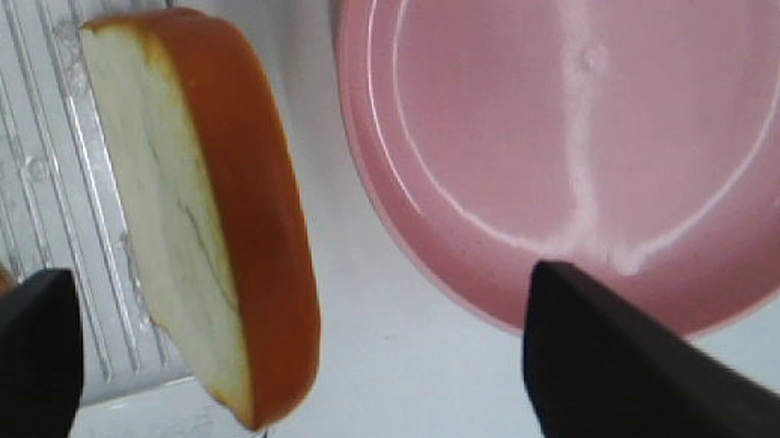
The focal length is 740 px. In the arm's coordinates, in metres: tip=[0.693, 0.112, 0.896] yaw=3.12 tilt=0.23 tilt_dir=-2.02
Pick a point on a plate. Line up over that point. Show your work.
Plate: pixel (563, 50)
Where the gripper would land: (282, 252)
Gap right in the image: about 0.118 m
Gap up in the image: about 0.036 m
Image right, in the arm's axes = (cos(yaw), sin(yaw)) = (cos(3.12), sin(3.12)) = (-1.000, 0.022)
Image up, in the arm's axes = (-sin(yaw), cos(yaw)) = (-0.022, -1.000)
Move = gap right * image right + gap up * image up = 0.118 * (-1.000, 0.022) + 0.036 * (-0.022, -1.000) = (-0.119, -0.033) m
Goal = tip + move = (0.693, 0.112) + (-0.119, -0.033) = (0.574, 0.079) m
Length of the move = sqrt((-0.119)^2 + (-0.033)^2) = 0.123 m
Lined up to begin with (within 0.02 m)? 0.123 >= 0.02, so no
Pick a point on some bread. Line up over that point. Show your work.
Bread: pixel (181, 91)
Where the gripper would land: (282, 252)
Gap right in the image: about -0.021 m
Gap up in the image: about 0.033 m
Image right, in the arm's axes = (cos(yaw), sin(yaw)) = (cos(3.12), sin(3.12)) = (-1.000, 0.022)
Image up, in the arm's axes = (-sin(yaw), cos(yaw)) = (-0.022, -1.000)
Move = gap right * image right + gap up * image up = -0.021 * (-1.000, 0.022) + 0.033 * (-0.022, -1.000) = (0.020, -0.033) m
Goal = tip + move = (0.693, 0.112) + (0.020, -0.033) = (0.713, 0.079) m
Length of the move = sqrt(0.020^2 + (-0.033)^2) = 0.039 m
Lined up to begin with (within 0.02 m)? 0.039 >= 0.02, so no
